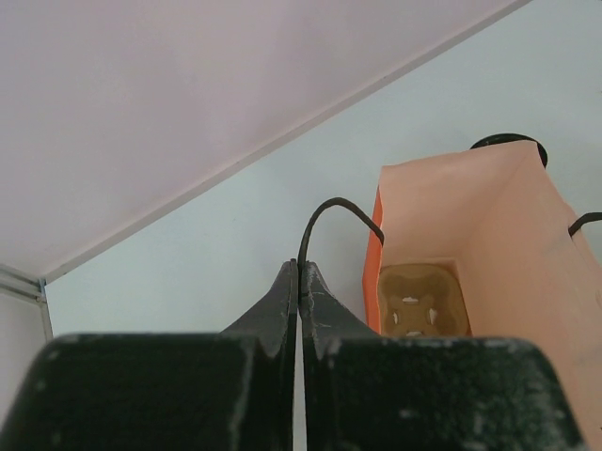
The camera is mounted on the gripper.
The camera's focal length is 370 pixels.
Input: How far is the surface at (174, 194) from where the picture was taken?
Output: around 0.631m
Input: Of the surface at (99, 399) and the surface at (431, 218), which sits deeper in the scene?
Output: the surface at (431, 218)
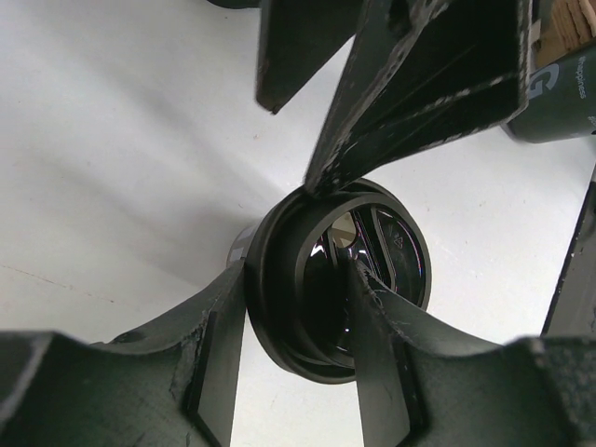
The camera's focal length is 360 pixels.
Input: How far is the surface at (90, 171) from where the picture was taken?
Output: around 0.210m
Input: Of the surface at (322, 341) and the surface at (267, 102), which sits deeper in the scene?
Output: the surface at (267, 102)
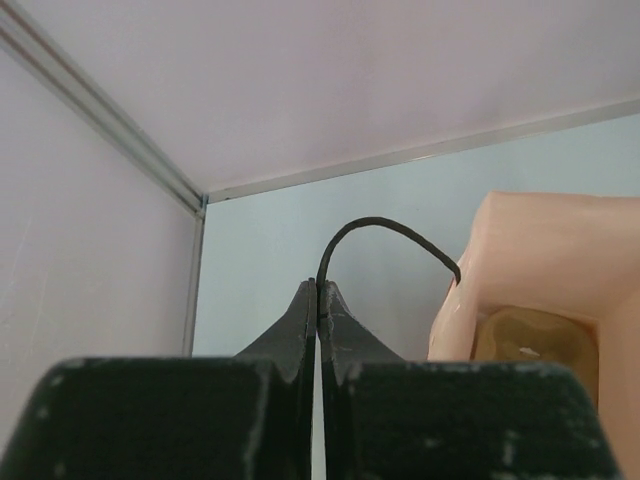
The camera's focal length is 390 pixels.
Input: How far is the surface at (462, 32) from where the picture was taken?
Output: around 0.423m
Input: Of the surface at (326, 133) and the surface at (332, 20), which sits deeper in the scene?
Output: the surface at (326, 133)
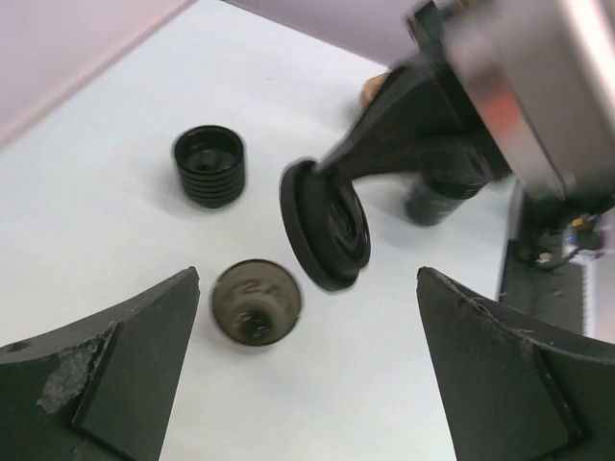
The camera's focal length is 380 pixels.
Input: How far is the surface at (209, 370) from where the picture was taken?
Output: around 0.409m
Input: Of the surface at (536, 70) and the surface at (229, 191), which sits deeper in the scene?
Output: the surface at (229, 191)
